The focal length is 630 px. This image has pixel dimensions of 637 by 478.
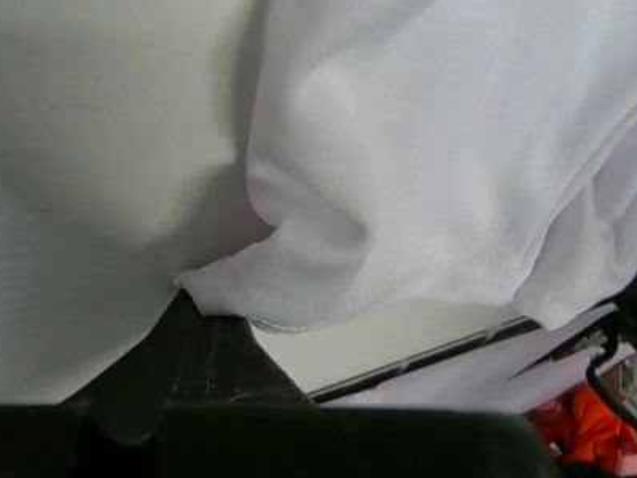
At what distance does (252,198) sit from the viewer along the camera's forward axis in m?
0.124

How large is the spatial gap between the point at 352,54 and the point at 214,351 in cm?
5.5

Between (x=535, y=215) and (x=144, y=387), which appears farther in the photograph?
(x=535, y=215)

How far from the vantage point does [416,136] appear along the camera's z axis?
140mm

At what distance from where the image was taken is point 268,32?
0.095m

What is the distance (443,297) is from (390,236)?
0.172 feet

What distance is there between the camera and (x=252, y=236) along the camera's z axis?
0.459 feet

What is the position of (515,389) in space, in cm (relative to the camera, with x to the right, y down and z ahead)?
(15.6, 12.1, 52.9)

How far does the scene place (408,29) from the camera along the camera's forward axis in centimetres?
11.1

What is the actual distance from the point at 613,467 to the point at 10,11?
0.806 meters

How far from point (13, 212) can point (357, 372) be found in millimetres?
196

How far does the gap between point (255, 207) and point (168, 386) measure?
1.97 inches

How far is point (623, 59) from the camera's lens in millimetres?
162

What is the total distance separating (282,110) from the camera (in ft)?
0.347

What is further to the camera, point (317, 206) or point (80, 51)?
point (317, 206)

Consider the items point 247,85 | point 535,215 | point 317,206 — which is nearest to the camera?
point 247,85

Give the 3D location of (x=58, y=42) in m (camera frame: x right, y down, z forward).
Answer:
(-0.033, -0.025, 0.077)

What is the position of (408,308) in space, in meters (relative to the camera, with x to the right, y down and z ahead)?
(0.032, 0.025, 0.235)

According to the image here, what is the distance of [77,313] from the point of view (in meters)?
0.126

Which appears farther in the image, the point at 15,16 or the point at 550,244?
the point at 550,244

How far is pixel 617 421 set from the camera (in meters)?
0.752

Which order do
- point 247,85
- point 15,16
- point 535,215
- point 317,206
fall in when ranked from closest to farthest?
point 15,16 → point 247,85 → point 317,206 → point 535,215
